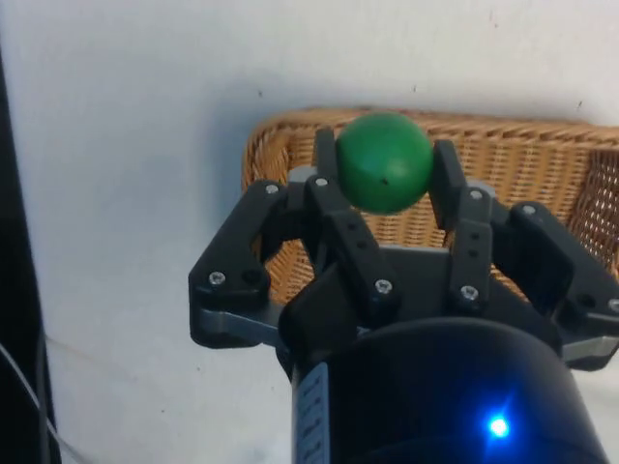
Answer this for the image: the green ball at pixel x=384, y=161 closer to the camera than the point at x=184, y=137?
Yes

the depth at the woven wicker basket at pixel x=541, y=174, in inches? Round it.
18 inches from the camera.

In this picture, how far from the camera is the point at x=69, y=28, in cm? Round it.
The depth is 41 centimetres.

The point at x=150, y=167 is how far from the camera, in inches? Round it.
Estimated at 19 inches.

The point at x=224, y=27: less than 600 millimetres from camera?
Yes

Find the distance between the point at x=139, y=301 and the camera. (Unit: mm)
The camera is 567 millimetres from the point at x=139, y=301.

